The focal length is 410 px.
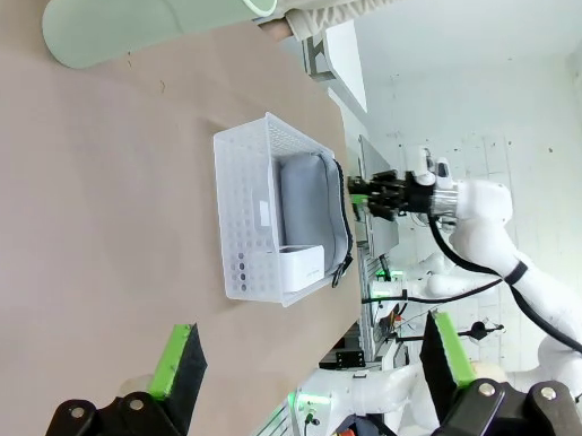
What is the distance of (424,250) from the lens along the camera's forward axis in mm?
3233

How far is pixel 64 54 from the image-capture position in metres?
0.25

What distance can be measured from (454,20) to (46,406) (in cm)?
301.1

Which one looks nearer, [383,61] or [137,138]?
[137,138]

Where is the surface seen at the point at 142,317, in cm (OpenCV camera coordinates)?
(-12.7, 8.7, 33.0)

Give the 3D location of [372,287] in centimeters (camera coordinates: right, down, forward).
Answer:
(40.6, 34.8, 200.0)

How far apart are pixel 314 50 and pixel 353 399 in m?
1.07

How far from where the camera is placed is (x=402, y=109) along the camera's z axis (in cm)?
339.8

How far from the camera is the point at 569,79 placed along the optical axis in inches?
109.53

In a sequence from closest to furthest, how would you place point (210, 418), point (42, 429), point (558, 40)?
point (42, 429), point (210, 418), point (558, 40)

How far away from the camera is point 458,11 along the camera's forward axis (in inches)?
93.15

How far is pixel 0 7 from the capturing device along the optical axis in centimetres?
20.4

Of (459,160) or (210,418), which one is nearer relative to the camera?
(210,418)

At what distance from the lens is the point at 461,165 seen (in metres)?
3.23

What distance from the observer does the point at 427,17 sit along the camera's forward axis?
8.135ft

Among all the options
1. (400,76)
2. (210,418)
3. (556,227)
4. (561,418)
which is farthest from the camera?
(400,76)

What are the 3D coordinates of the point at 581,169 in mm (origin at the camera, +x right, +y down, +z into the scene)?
(2421, -376, 2797)

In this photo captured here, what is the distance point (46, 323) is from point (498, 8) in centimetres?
292.3

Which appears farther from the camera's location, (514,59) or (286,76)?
(514,59)

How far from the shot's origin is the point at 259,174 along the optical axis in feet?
1.43

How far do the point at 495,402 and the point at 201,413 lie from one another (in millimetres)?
372

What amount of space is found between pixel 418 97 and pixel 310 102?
2827 mm

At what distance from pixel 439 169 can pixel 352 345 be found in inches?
55.15
